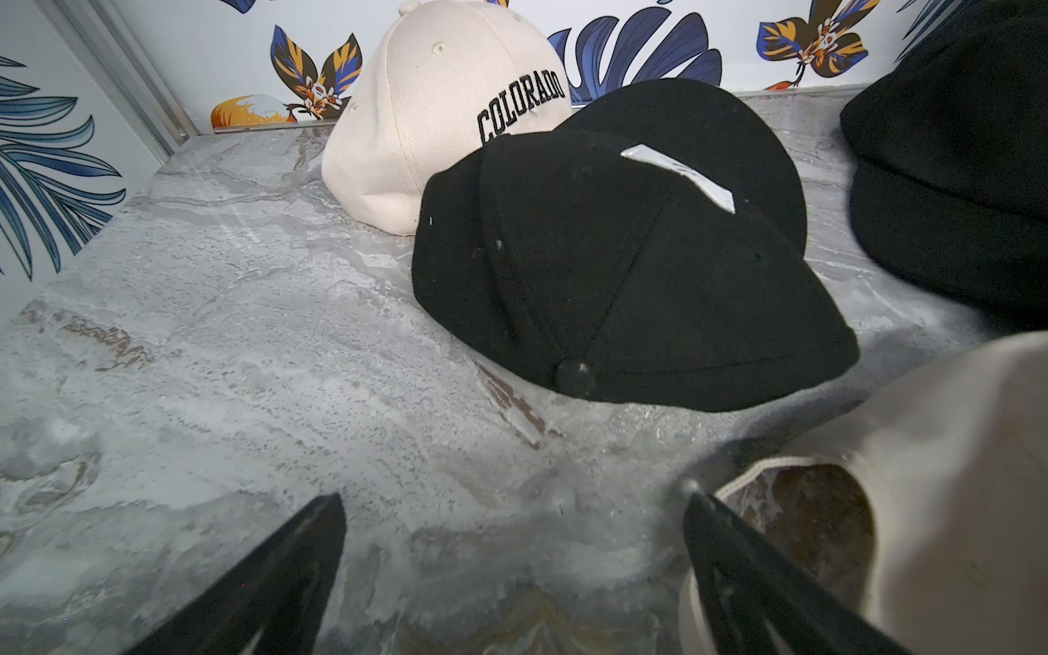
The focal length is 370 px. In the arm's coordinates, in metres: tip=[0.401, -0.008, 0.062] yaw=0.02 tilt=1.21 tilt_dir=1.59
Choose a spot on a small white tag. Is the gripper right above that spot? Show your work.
Small white tag: at (638, 153)
Where the gripper would land: (519, 561)
Offset right in the image ≈ 0.052 m
Offset up in the image ≈ 0.118 m
Image right, in the arm's axes = (cos(yaw), sin(yaw)) = (cos(0.02), sin(0.02)) = (1.000, 0.020)
Image up, in the arm's axes = (-sin(yaw), cos(yaw)) = (-0.020, 1.000)
Move = offset right × image right + offset up × image up = 0.052 × (1.000, 0.020) + 0.118 × (-0.020, 1.000) = (0.050, 0.119) m
New position = tip + move = (0.401, -0.008) + (0.050, 0.119) = (0.451, 0.111) m
Length of the move = √(0.050² + 0.119²) = 0.129 m
Lined up (within 0.02 m)? 0.129 ≥ 0.02, so no
